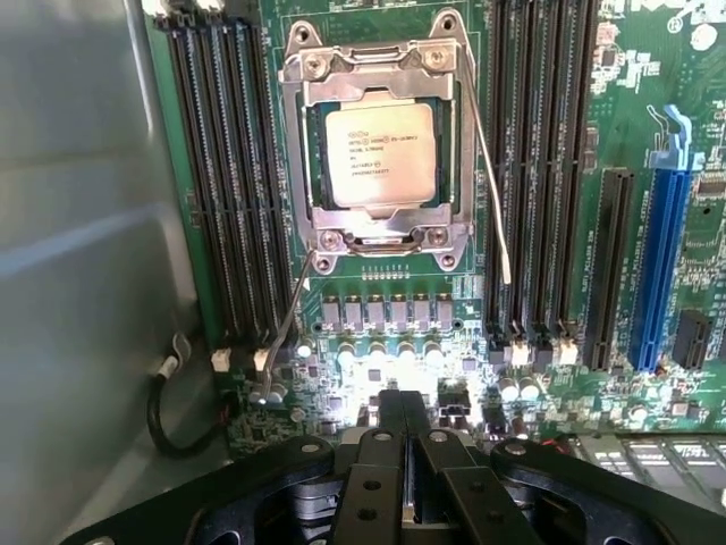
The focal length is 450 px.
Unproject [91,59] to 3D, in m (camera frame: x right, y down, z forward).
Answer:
(-0.091, -0.073, 0.148)

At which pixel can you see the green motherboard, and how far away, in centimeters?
[590,375], 21.1 centimeters

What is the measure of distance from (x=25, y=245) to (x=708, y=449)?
0.945 ft

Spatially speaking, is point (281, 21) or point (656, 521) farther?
point (281, 21)

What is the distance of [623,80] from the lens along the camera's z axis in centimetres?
16.8

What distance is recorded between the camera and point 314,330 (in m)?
0.21

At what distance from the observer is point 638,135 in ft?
0.57

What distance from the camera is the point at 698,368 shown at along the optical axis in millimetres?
197

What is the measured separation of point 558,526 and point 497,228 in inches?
4.66

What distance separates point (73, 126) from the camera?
0.14m

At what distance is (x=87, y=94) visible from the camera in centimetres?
14.6

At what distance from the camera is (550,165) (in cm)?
17.6

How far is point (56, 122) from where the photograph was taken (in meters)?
0.13

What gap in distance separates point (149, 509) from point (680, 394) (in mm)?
230

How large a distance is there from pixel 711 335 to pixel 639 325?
0.121 ft

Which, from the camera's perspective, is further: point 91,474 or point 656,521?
point 91,474

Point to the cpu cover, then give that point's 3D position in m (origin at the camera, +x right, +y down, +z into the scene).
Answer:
(373, 68), at (0.004, -0.079, 0.168)

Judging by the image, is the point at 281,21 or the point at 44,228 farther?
the point at 281,21

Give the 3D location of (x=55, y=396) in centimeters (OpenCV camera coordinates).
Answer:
(-9.3, 3.6, 13.4)
